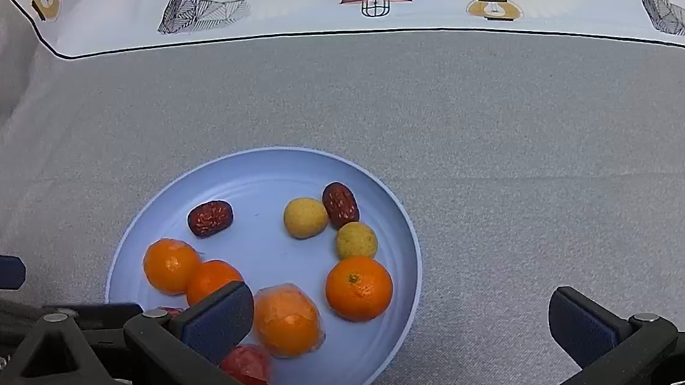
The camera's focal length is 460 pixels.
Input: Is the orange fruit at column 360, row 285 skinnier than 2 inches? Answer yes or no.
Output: Yes
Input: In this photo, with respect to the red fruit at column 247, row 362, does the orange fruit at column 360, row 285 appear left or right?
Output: right
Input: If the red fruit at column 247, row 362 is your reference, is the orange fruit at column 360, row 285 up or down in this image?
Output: up
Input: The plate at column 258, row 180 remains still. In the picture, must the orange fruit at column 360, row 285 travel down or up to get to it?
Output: up
